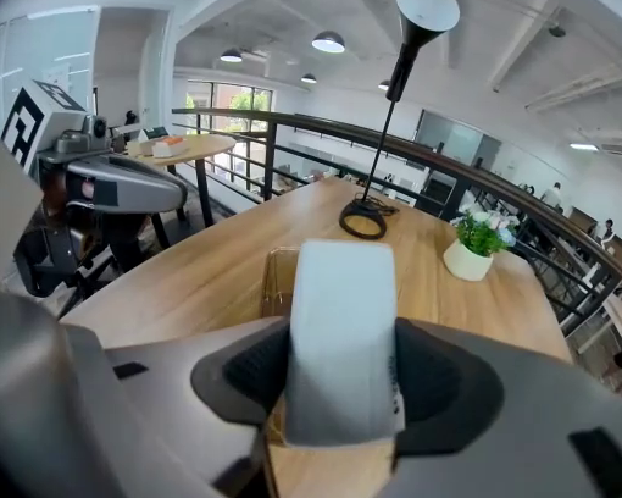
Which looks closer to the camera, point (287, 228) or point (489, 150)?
point (287, 228)

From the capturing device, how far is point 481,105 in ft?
8.925

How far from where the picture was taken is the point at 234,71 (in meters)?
3.647

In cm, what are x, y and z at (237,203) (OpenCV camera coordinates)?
(-76.4, -45.4, 183.7)

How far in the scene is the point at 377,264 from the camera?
93 mm

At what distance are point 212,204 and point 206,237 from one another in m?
1.938

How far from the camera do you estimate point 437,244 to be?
0.500 metres

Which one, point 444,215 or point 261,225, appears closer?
point 261,225

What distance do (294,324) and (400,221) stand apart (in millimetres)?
599

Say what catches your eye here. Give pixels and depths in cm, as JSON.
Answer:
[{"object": "holder", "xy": [276, 272], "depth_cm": 28.2}, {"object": "tissue pack", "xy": [339, 319], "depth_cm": 8.7}]

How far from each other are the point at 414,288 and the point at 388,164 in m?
5.754

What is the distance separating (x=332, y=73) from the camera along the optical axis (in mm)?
4159

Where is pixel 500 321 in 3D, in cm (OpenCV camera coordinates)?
(42.5, 18.4, 28.4)

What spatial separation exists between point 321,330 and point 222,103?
7104 mm

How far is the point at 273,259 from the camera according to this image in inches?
10.18

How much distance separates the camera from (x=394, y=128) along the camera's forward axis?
4736 mm

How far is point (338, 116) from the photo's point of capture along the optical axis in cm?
496.3
